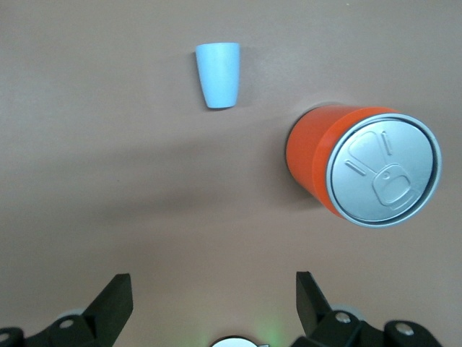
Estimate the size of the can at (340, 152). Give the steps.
Physical size ~ 25.4 cm
Opposite edges: (290, 132), (434, 190)
Size in the image = sqrt((434 - 290)**2 + (190 - 132)**2) = 155 px
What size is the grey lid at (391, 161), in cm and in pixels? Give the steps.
Physical size ~ 16.3 cm
Opposite edges: (340, 213), (426, 128)
Size in the image = sqrt((426 - 340)**2 + (213 - 128)**2) = 121 px
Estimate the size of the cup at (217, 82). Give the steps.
Physical size ~ 11.0 cm
Opposite edges: (217, 43), (217, 108)
Size in the image = 108 - 43 = 65 px
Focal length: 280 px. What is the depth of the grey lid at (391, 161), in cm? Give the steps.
Depth = focal length * physical size / size in the image = 280 * 16.3 / 121 = 37.7 cm
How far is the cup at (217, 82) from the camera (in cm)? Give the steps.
Depth = focal length * physical size / size in the image = 280 * 11.0 / 65 = 47.4 cm
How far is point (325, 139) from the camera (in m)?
0.405
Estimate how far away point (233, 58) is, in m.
0.474
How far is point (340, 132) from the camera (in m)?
0.385
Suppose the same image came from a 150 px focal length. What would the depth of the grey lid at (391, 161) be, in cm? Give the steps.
Depth = focal length * physical size / size in the image = 150 * 16.3 / 121 = 20.2 cm
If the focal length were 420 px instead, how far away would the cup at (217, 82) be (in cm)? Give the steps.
Depth = focal length * physical size / size in the image = 420 * 11.0 / 65 = 71.1 cm
